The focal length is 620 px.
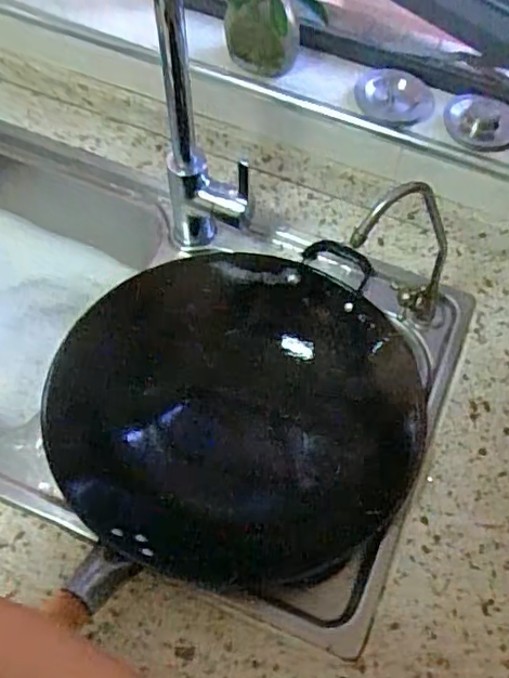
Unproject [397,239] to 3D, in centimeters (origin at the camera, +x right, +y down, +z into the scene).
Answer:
(17.2, -11.9, 72.8)

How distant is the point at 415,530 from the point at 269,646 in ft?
0.519

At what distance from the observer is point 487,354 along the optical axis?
638mm

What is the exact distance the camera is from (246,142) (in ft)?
2.474

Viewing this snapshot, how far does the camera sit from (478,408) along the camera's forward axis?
60.8cm

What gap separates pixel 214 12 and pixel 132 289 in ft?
1.185

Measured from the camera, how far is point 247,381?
1.971ft

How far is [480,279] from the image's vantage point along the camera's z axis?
0.691m

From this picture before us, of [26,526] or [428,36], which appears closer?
[26,526]

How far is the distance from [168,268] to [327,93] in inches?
10.15

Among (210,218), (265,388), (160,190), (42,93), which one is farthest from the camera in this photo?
(42,93)

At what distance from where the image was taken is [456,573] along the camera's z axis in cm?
52.5

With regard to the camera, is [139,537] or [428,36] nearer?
[139,537]

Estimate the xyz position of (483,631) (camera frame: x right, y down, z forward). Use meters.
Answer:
(0.191, 0.244, 0.499)

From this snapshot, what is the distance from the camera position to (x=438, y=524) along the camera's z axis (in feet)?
1.792

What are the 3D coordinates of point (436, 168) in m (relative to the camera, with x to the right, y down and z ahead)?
(0.204, -0.191, 0.675)

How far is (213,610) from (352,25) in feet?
2.284

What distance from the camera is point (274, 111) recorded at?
2.316 feet

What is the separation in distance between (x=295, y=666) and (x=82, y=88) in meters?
0.699

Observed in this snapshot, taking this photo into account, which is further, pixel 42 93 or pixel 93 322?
pixel 42 93

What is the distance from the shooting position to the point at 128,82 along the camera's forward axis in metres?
0.762

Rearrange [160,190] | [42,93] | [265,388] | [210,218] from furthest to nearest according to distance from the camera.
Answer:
[42,93]
[160,190]
[210,218]
[265,388]

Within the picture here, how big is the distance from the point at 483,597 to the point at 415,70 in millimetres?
560
